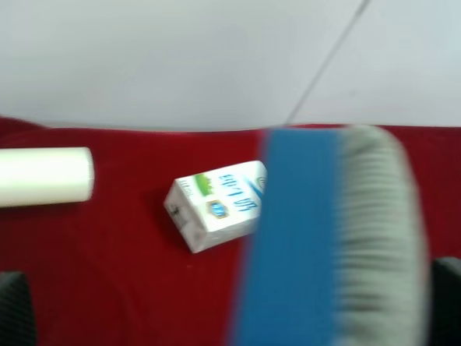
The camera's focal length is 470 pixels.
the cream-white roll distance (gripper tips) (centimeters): 32.0
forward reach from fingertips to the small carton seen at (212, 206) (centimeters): 30.5
